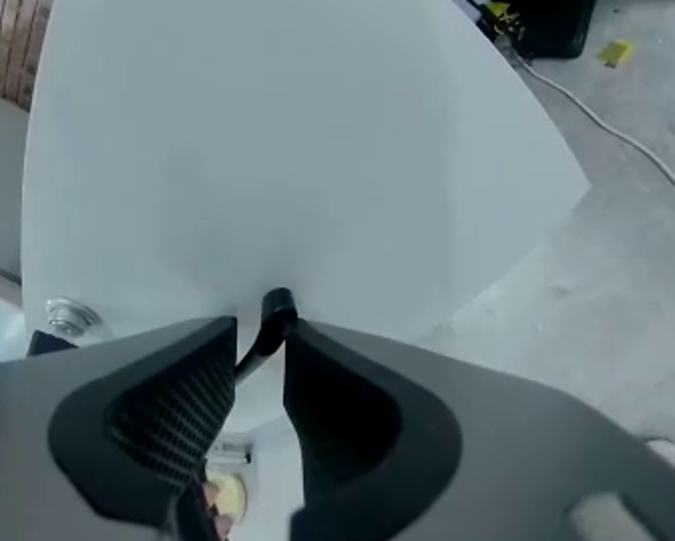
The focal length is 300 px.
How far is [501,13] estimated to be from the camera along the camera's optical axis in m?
0.585

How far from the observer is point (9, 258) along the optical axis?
352mm

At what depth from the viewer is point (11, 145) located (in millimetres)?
420

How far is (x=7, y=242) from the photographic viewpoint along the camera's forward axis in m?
0.357

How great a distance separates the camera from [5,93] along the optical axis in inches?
17.93

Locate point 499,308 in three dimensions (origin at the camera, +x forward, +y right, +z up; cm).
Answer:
(56.3, 29.1, -7.9)

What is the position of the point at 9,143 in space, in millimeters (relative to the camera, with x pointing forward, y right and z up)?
(416, -774, 241)

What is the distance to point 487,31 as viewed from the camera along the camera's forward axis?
2.059 ft

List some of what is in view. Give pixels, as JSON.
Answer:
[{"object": "handle", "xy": [67, 320]}]

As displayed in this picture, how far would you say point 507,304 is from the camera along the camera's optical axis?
554mm

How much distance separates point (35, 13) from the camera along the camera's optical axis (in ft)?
1.102
